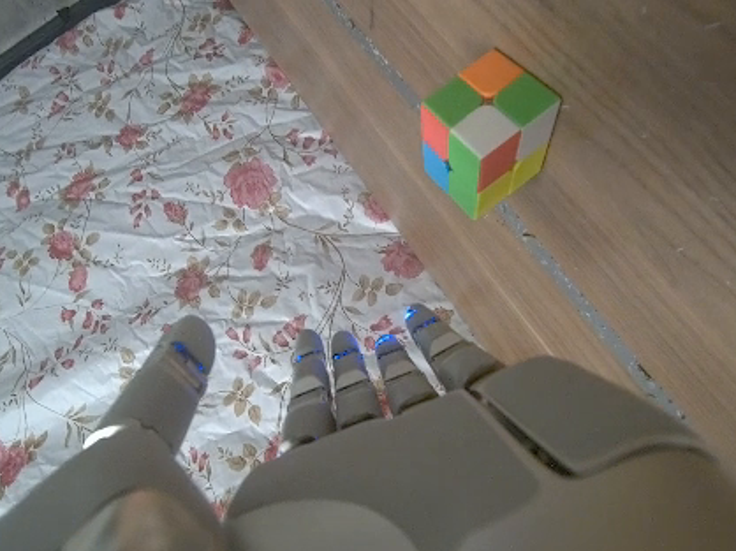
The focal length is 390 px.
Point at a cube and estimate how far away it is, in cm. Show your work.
Location: (488, 117)
Endpoints: (451, 81), (528, 180)
Apparent size = √((528 - 451)² + (180 - 81)²) = 125 px
True size ≈ 6.7 cm
Depth = focal length × true size / apparent size = 390 × 6.7 / 125 = 20.9 cm
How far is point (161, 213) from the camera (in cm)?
63.8
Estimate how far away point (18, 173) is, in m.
0.704
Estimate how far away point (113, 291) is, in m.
0.630
